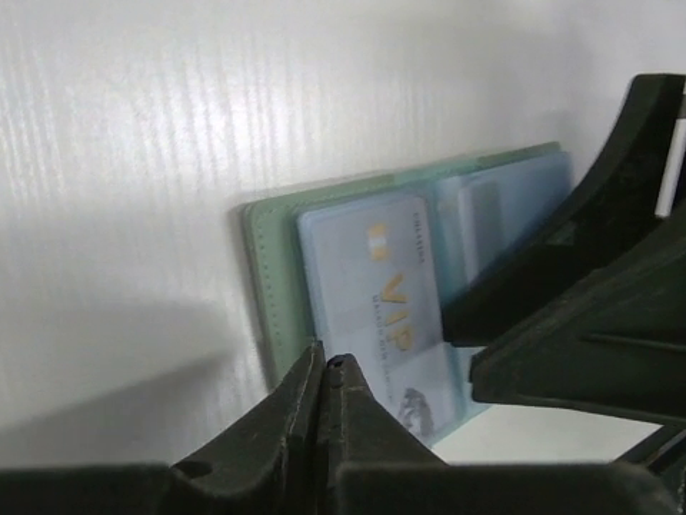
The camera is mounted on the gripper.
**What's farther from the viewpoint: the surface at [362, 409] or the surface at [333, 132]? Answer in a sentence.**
Seen from the camera, of the surface at [362, 409] and the surface at [333, 132] the further one is the surface at [333, 132].

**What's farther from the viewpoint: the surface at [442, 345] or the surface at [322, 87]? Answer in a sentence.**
Seen from the camera, of the surface at [442, 345] and the surface at [322, 87] the further one is the surface at [442, 345].

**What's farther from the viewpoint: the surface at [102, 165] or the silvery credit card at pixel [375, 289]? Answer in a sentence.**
Seen from the camera, of the surface at [102, 165] and the silvery credit card at pixel [375, 289] the further one is the silvery credit card at pixel [375, 289].

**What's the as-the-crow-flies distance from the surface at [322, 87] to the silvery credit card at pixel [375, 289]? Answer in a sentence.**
Taking depth into account, the surface at [322, 87] and the silvery credit card at pixel [375, 289] are 6.7 cm apart.

